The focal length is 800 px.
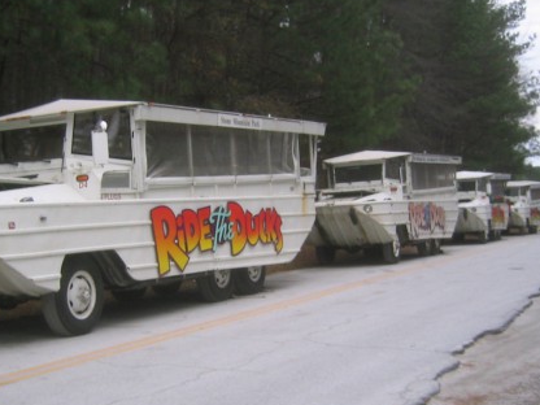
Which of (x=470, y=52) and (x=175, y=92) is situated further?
(x=470, y=52)

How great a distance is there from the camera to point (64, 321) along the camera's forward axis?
30.1 feet

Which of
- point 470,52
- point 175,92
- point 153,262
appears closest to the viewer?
point 153,262

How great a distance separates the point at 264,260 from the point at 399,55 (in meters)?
16.6

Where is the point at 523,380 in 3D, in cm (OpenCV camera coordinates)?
(226, 159, 722)

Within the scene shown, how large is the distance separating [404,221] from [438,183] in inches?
122

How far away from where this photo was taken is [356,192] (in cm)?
1935

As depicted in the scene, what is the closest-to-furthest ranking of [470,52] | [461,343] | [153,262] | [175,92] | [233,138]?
1. [461,343]
2. [153,262]
3. [233,138]
4. [175,92]
5. [470,52]

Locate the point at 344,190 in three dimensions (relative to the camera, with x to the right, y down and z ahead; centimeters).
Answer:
(179, -29, 1943)

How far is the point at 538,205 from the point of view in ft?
118

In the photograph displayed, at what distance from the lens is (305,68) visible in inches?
819

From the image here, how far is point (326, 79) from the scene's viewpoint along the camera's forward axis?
20.9 metres

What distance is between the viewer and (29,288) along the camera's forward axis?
339 inches

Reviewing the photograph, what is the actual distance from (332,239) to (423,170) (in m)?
3.65

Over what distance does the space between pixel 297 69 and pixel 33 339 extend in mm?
13058

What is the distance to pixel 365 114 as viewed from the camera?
2154 centimetres

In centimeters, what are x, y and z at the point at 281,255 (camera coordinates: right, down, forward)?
(18, 89, 1356)

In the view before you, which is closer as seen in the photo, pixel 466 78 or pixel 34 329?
pixel 34 329

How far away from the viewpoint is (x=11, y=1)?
1257cm

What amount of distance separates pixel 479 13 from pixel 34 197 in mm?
29149

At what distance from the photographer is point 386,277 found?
15.8 meters

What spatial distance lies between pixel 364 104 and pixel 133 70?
8617 mm

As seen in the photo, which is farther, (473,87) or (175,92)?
(473,87)
